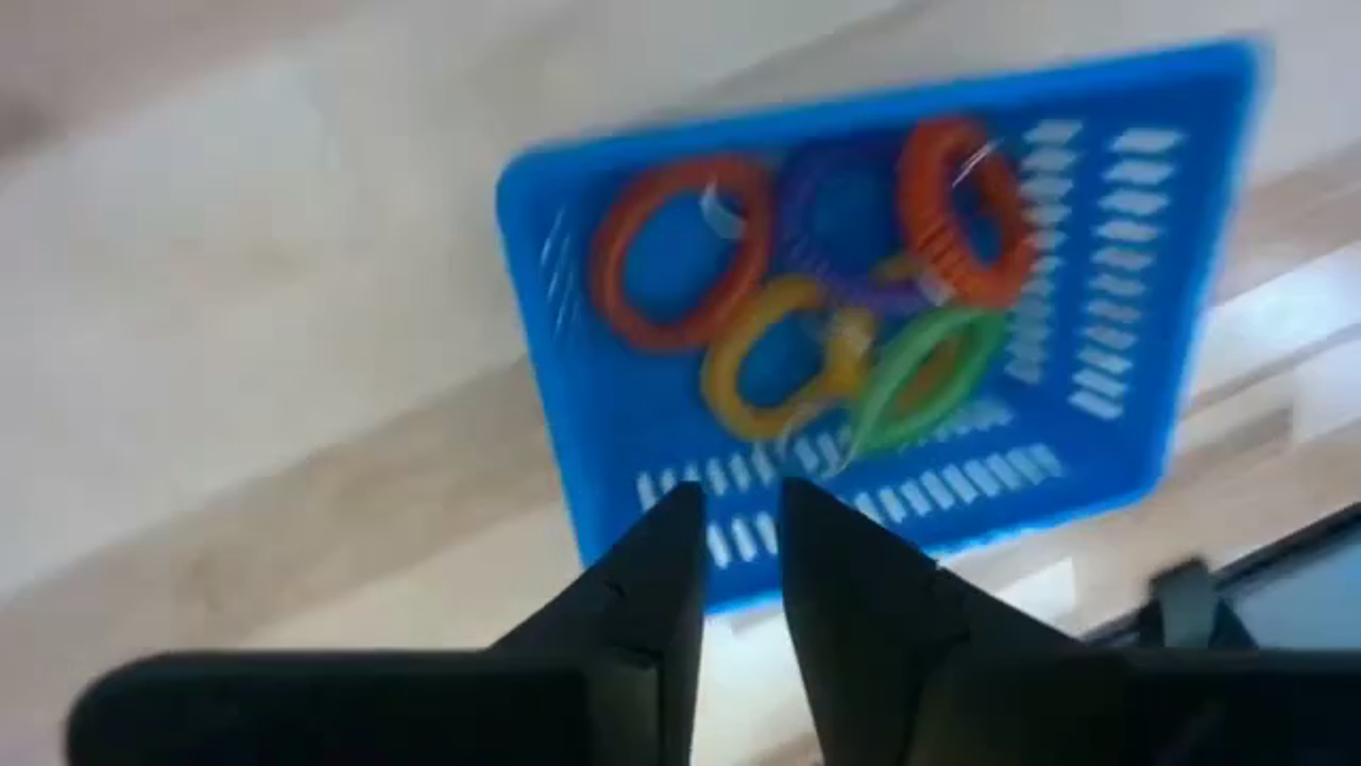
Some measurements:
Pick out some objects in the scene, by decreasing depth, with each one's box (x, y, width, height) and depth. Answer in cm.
green ring: [851, 306, 155, 147]; 19.6 cm
yellow ring: [702, 274, 166, 166]; 18.7 cm
purple ring: [776, 143, 160, 172]; 17.7 cm
red ring: [589, 155, 185, 196]; 17.4 cm
red ring: [897, 117, 139, 192]; 16.0 cm
blue plastic basket: [498, 40, 761, 571]; 15.7 cm

